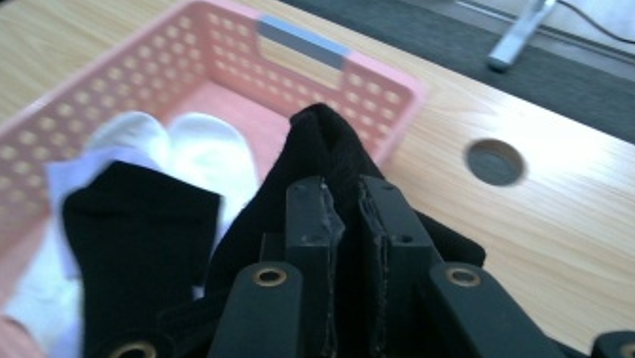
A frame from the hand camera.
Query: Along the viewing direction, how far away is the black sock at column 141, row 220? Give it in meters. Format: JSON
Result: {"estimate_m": 0.269}
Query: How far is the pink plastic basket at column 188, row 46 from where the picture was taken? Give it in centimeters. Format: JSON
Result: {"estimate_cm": 35.0}
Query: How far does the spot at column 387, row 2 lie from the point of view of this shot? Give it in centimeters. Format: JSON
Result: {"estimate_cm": 157.2}
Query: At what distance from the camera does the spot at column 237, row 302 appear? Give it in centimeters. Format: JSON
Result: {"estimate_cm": 6.3}
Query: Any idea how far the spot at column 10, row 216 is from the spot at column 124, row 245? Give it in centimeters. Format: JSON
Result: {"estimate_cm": 8.9}
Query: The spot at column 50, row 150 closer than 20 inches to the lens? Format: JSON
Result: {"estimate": true}
